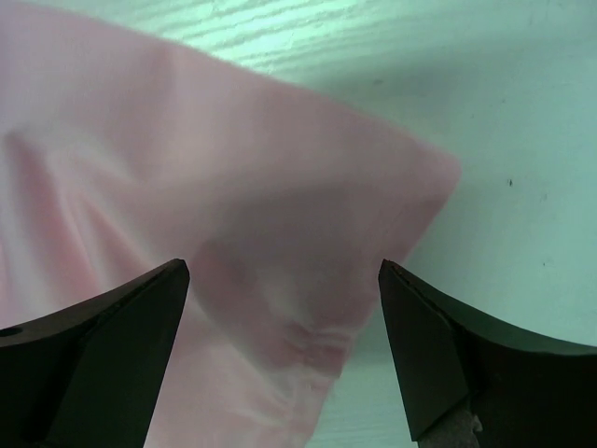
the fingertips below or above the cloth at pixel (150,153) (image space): Below.
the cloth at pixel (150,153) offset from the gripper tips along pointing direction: 35 millimetres.
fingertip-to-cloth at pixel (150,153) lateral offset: 54 millimetres to the left.
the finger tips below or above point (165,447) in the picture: Above.
